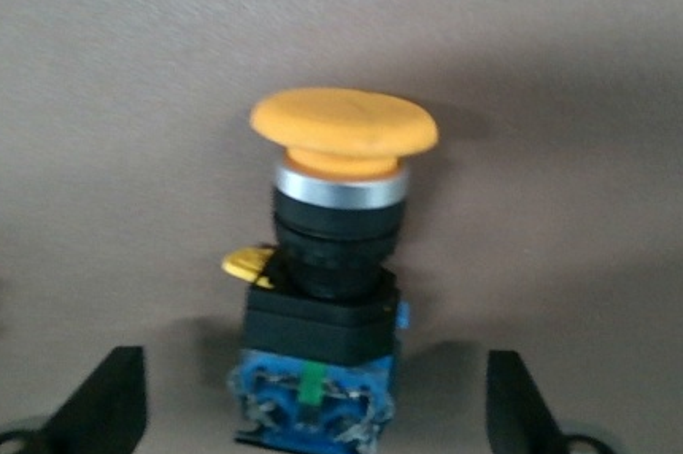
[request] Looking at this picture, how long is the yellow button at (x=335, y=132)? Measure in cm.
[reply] About 4 centimetres.
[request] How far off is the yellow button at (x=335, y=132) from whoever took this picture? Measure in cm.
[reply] About 12 centimetres.
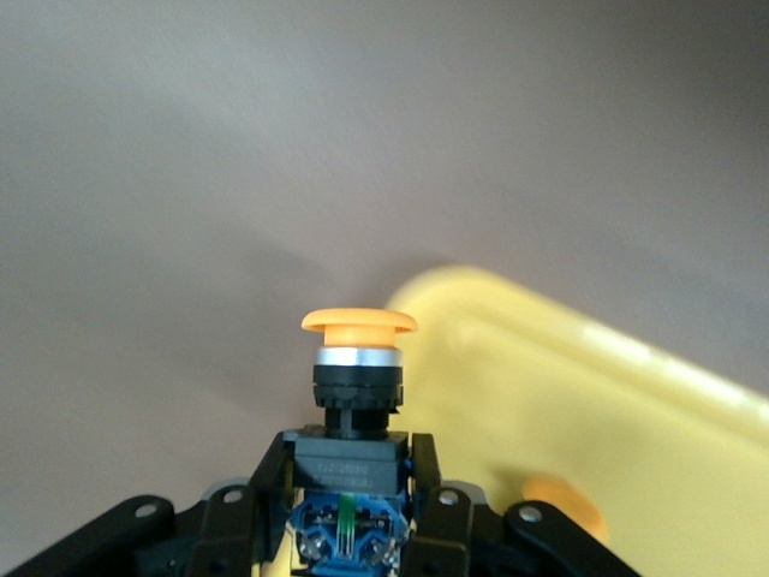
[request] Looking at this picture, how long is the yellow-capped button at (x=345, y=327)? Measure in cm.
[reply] About 4 centimetres.
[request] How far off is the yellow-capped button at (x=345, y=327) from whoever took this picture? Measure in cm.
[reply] About 15 centimetres.
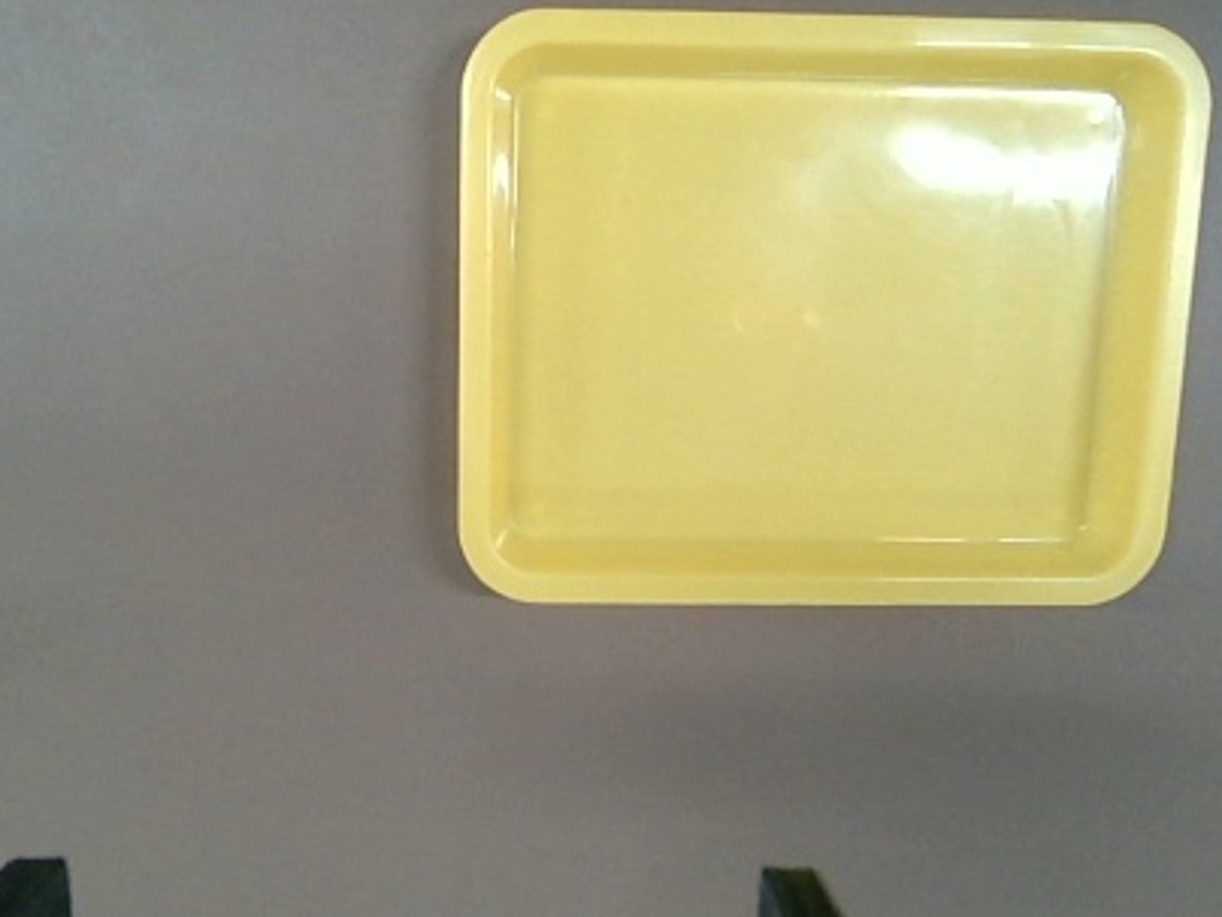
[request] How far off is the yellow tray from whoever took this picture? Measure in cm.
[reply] About 55 centimetres.
